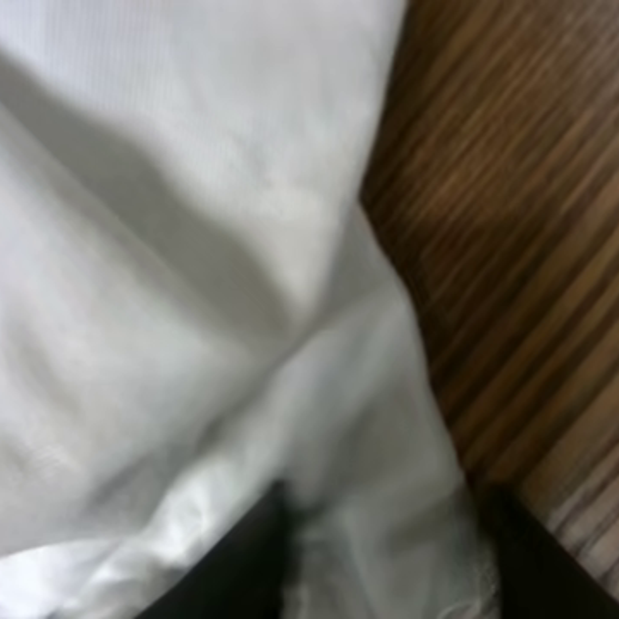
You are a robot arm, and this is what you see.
What's the distance from my viewpoint to the white garment near (196,327)? Use a full sentence. By my estimate, the white garment near (196,327) is 3.0 inches from the camera.
Which side of the fingers is the white garment near (196,327) on, and how far over? Use a full sentence. Measured sideways from the fingers, the position of the white garment near (196,327) is 1.0 inches to the left.
